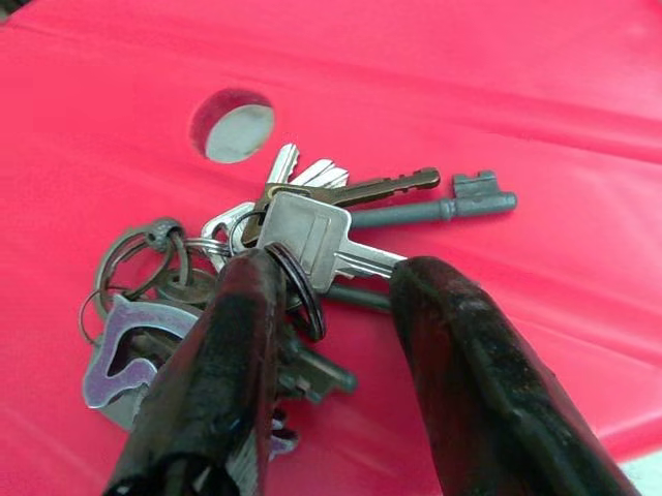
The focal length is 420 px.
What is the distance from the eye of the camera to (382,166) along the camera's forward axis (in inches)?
4.90

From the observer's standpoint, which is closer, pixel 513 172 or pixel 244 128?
pixel 513 172

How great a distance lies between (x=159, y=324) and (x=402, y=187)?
72 millimetres

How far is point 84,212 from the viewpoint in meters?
0.150

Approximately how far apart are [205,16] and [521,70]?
12.4 centimetres

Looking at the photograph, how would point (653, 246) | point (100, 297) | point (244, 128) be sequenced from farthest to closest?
1. point (244, 128)
2. point (100, 297)
3. point (653, 246)

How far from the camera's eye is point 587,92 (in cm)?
11.4

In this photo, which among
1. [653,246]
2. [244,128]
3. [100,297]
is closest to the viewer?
[653,246]

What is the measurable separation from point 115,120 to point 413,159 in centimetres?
11.9

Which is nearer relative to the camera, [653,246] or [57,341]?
[653,246]

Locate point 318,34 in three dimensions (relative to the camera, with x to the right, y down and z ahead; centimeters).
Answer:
(-0.4, -7.5, 14.9)

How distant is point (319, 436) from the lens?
101 mm

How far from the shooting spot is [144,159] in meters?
0.153

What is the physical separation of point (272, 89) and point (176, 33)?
0.058m

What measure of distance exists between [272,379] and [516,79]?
0.109 m

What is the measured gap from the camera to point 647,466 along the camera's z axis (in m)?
0.083

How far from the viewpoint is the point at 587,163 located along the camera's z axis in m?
0.108

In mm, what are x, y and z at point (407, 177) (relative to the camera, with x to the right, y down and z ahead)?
(20, -18, 111)

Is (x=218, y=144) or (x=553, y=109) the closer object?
(x=553, y=109)

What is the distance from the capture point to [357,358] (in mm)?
106

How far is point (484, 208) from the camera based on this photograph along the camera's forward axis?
4.22 inches

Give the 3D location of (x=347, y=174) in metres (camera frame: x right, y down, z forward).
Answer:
(0.005, -0.021, 0.124)

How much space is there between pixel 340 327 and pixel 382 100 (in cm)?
7.2
